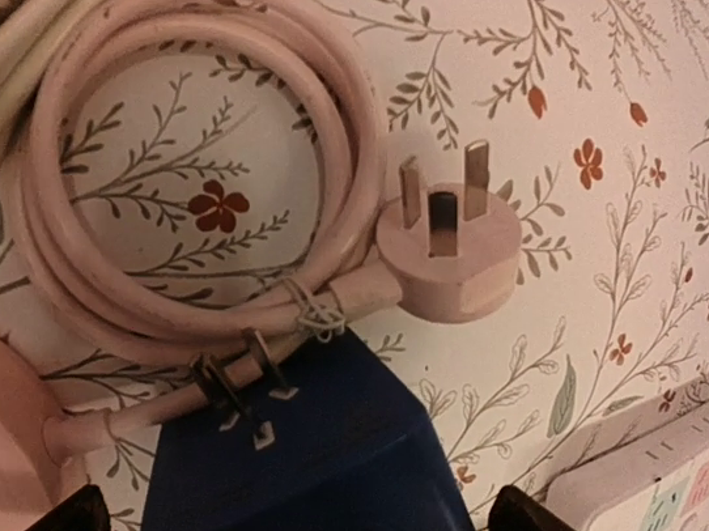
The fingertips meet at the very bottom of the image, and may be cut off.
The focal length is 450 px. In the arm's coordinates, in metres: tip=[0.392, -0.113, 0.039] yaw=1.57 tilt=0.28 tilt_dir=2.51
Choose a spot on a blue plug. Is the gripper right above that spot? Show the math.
Blue plug: at (344, 514)
Spot straight below the gripper: (300, 519)
Offset right in the picture: about 0.004 m
Offset up in the picture: about 0.017 m
Picture right, in the arm's axes = (cos(yaw), sin(yaw)) = (cos(1.57), sin(1.57)) = (0.001, 1.000)
Picture up, in the arm's axes = (-sin(yaw), cos(yaw)) = (-1.000, 0.001)
Move = offset right * picture right + offset up * picture up = 0.004 * (0.001, 1.000) + 0.017 * (-1.000, 0.001) = (-0.017, 0.004) m
New position = tip + move = (0.392, -0.113) + (-0.017, 0.004) = (0.375, -0.109) m
Distance to move = sqrt((-0.017)^2 + 0.004^2) = 0.017 m
Lined up (within 0.02 m)? 0.017 < 0.02, so yes
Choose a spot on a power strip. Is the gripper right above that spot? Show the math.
Power strip: at (644, 501)
Spot straight below the gripper: (300, 519)
Offset right in the picture: about 0.151 m
Offset up in the picture: about -0.047 m (as if seen from straight overhead; perspective puts the point's pixel above the landing spot)
Picture right, in the arm's axes = (cos(yaw), sin(yaw)) = (cos(1.57), sin(1.57)) = (0.001, 1.000)
Picture up, in the arm's axes = (-sin(yaw), cos(yaw)) = (-1.000, 0.001)
Move = offset right * picture right + offset up * picture up = 0.151 * (0.001, 1.000) + (-0.047) * (-1.000, 0.001) = (0.047, 0.151) m
New position = tip + move = (0.392, -0.113) + (0.047, 0.151) = (0.439, 0.038) m
Distance to move = sqrt(0.047^2 + 0.151^2) = 0.158 m
Lined up (within 0.02 m)? 0.158 >= 0.02, so no
